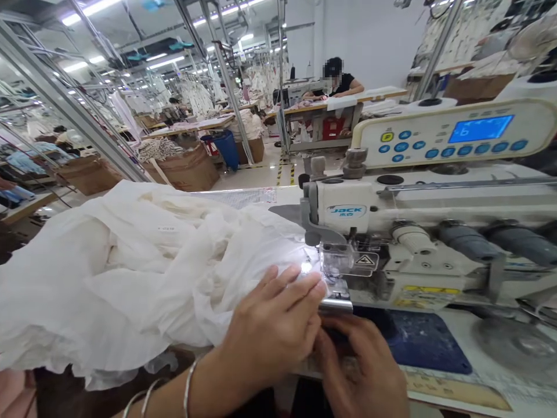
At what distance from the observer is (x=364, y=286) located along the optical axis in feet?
0.837

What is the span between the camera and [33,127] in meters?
2.941

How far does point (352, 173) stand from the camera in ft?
0.622

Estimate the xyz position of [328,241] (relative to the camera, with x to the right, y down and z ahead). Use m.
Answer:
(0.047, 0.042, 0.189)

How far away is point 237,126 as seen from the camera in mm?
1985

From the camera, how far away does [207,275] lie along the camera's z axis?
0.263 m

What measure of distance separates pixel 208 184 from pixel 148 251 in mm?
1715

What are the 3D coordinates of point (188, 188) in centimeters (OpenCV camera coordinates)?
(-94.6, -29.0, 178.0)

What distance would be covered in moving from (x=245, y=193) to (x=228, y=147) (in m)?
1.619

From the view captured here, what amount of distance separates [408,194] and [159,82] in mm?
5500

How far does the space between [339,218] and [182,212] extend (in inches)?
16.26

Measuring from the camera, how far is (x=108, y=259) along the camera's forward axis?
14.38 inches

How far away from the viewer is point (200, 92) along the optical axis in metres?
3.301

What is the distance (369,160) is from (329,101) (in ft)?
6.565

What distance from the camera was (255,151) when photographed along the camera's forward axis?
2444 mm

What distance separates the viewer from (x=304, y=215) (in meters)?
0.183

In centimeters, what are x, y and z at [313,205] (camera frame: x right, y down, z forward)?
(3.2, -0.5, 18.4)

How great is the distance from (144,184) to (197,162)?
1413 mm
